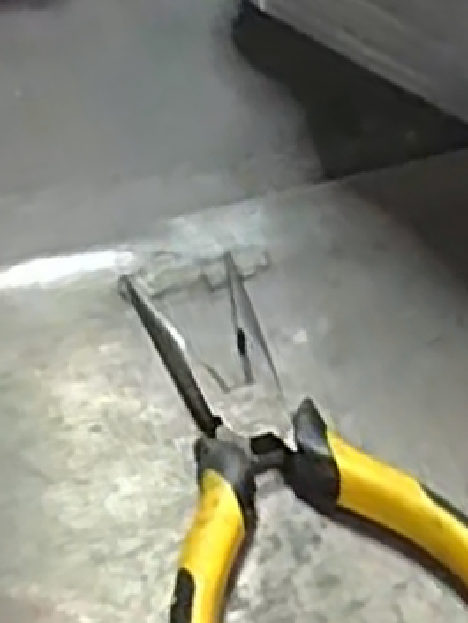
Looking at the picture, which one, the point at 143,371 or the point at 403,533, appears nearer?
the point at 403,533

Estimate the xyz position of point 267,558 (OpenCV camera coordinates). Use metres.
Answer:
(0.008, 0.062, 0.302)

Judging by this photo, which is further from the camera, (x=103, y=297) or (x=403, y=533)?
(x=103, y=297)

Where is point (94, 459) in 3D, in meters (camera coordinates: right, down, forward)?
(-0.036, 0.039, 0.318)

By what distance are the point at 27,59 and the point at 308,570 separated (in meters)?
0.19

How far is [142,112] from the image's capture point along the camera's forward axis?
385mm

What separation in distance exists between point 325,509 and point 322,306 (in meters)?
0.06

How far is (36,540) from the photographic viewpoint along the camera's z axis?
0.30 meters

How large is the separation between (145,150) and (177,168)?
0.01 metres

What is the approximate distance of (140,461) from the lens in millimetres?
319

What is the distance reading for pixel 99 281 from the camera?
0.35 m

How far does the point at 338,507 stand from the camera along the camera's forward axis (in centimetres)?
30.8

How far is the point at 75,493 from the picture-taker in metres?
0.31

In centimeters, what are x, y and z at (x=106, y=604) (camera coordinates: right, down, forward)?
(-3.1, 7.1, 29.5)

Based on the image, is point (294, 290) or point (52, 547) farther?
point (294, 290)

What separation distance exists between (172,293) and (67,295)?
29 millimetres

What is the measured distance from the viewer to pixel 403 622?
11.61 inches

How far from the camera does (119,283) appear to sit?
348mm

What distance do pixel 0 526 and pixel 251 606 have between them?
67mm

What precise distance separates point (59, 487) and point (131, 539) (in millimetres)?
24

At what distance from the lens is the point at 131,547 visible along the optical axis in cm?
30.4
